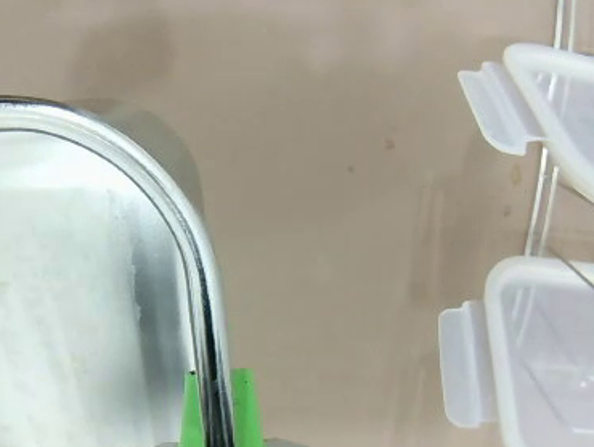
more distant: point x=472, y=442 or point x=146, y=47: point x=472, y=442
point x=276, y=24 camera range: 32 cm
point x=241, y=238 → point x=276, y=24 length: 13 cm
